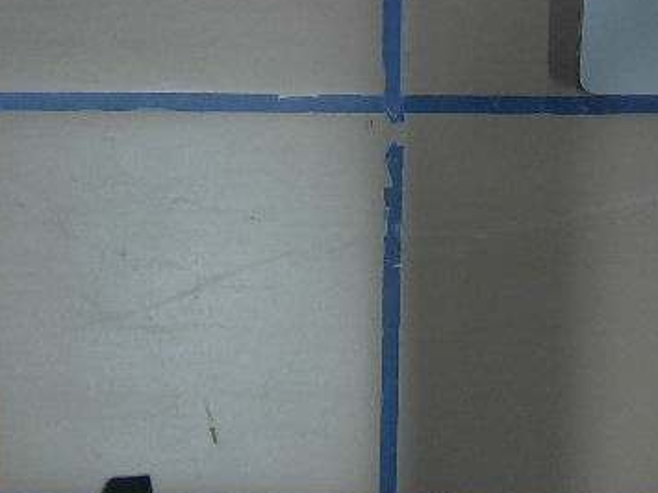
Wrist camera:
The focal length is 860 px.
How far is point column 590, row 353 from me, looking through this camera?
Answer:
~49.1 cm
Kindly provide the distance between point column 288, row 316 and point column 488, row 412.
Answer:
~12.8 cm
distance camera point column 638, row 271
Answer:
~47.8 cm
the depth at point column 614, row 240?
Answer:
~47.4 cm
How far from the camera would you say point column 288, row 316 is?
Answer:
~49.1 cm
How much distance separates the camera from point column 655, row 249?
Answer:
~47.5 cm
